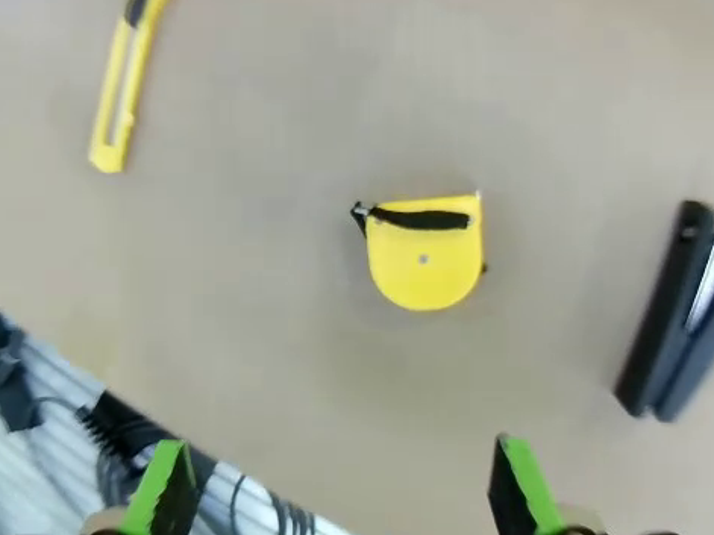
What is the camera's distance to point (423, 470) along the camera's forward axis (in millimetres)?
322

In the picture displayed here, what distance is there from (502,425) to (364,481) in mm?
93

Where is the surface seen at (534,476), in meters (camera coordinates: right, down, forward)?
(0.040, 0.047, 0.113)

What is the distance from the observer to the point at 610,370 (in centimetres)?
29.5

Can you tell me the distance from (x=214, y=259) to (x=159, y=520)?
0.742 feet

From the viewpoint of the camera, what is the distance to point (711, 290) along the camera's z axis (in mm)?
256

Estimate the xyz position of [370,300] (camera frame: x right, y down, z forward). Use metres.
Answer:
(0.008, 0.019, 0.309)

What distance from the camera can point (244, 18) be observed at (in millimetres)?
291

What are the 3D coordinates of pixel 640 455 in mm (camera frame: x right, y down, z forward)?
(179, 116, 301)

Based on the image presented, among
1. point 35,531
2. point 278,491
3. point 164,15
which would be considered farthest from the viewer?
point 35,531

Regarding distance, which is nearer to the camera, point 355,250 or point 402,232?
point 402,232

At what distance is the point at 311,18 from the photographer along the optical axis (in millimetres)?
286

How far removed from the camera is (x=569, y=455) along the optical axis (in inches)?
12.09

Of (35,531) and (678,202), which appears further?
(35,531)

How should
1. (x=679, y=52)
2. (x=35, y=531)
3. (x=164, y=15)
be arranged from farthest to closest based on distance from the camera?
1. (x=35, y=531)
2. (x=164, y=15)
3. (x=679, y=52)

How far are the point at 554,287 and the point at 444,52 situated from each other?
0.463 ft

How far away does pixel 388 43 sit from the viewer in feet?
0.93

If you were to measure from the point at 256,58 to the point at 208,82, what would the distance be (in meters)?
0.03

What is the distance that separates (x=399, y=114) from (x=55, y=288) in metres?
0.26

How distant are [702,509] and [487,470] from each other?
165 millimetres

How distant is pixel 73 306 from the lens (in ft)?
1.11

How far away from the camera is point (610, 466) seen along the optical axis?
0.999ft

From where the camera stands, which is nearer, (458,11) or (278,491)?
(458,11)
